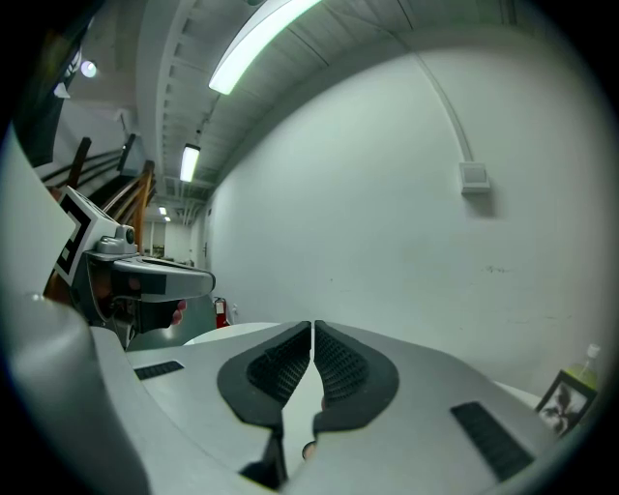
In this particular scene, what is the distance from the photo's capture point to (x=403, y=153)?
0.446 metres

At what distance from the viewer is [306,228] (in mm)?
770

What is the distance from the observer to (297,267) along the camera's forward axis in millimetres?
802

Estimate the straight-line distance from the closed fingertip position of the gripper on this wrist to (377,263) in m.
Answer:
0.477

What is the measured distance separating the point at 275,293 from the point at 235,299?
0.840 metres

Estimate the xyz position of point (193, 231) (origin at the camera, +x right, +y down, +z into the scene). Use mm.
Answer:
(-3871, -600, 3917)

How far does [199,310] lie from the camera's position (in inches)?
79.99

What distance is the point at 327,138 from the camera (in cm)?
69.5

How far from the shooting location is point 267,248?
101.9 cm

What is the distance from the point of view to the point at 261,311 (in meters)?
1.058

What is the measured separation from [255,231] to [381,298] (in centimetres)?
103.7

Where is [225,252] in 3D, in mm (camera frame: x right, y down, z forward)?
(-1133, 34, 1709)

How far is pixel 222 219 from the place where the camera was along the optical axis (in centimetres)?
189.1

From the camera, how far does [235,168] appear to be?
1.737 meters

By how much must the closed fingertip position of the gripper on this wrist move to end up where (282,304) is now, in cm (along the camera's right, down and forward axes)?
(-19.2, 28.6, 77.5)

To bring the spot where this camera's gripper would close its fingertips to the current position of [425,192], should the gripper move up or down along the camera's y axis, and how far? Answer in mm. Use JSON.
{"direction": "up", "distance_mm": 247}

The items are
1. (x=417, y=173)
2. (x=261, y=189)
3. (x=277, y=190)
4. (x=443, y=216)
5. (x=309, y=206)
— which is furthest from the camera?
(x=261, y=189)

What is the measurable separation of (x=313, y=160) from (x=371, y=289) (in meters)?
0.728

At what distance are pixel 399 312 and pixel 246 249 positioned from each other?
1.256m

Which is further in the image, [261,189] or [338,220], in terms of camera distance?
[261,189]

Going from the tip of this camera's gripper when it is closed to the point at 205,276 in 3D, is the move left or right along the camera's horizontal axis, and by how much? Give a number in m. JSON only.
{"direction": "left", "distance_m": 0.106}

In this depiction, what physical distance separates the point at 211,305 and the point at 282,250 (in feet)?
7.977

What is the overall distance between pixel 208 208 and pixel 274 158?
111.05 inches

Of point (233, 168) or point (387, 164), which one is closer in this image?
point (387, 164)

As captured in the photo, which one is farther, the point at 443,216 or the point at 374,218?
the point at 374,218

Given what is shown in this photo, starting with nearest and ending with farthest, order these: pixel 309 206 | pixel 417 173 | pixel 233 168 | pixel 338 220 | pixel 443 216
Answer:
pixel 443 216 → pixel 417 173 → pixel 338 220 → pixel 309 206 → pixel 233 168

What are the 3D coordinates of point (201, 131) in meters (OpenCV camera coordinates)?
(-1.527, -1.601, 1.362)
